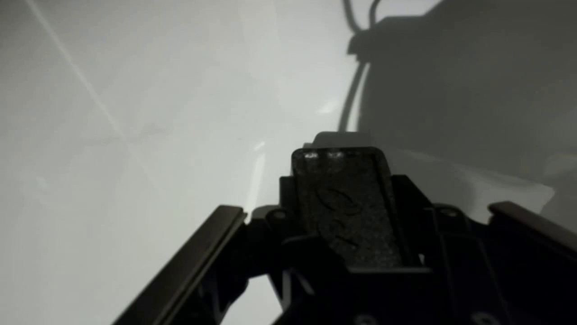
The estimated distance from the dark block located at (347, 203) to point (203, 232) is 6.9 centimetres.
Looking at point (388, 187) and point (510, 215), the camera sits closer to point (510, 215).
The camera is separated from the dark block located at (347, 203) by 15.2 centimetres.
